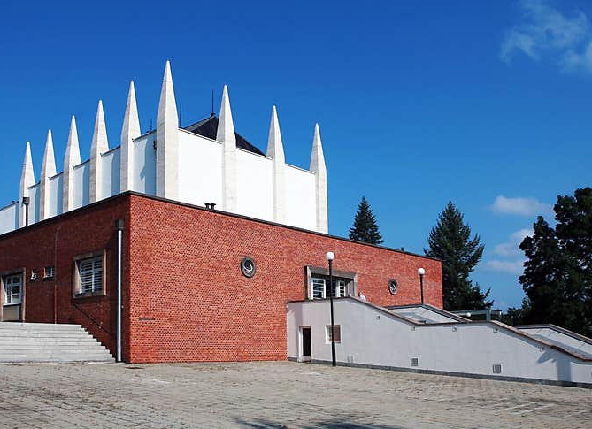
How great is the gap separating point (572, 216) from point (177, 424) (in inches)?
1614

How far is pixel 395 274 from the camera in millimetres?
34557

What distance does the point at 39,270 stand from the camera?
83.0ft

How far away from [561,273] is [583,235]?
3.07m

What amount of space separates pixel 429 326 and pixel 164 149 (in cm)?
1955

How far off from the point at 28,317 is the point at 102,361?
22.4 feet

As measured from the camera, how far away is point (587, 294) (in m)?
41.4

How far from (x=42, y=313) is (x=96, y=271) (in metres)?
3.90

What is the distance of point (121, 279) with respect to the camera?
2121 centimetres

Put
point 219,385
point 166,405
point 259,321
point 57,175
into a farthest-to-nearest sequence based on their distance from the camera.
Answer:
point 57,175 > point 259,321 > point 219,385 > point 166,405

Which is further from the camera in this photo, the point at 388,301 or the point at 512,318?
the point at 512,318

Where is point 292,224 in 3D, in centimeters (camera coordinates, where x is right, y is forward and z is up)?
(-24, 4212, -66)

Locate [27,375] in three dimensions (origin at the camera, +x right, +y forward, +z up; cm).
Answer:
(-641, 1490, -385)

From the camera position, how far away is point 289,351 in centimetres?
2664

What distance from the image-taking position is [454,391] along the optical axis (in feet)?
52.9

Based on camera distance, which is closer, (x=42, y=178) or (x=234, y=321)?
(x=234, y=321)

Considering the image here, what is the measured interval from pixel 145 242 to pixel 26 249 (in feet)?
24.9

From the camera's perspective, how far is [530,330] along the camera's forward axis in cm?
2656

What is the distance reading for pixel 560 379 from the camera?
1847cm

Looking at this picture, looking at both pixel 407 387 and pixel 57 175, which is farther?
pixel 57 175

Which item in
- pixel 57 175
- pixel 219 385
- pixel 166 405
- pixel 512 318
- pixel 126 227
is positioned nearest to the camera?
pixel 166 405

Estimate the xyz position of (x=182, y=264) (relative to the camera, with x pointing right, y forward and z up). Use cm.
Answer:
(-414, 2281, -182)

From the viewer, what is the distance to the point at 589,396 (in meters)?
15.9
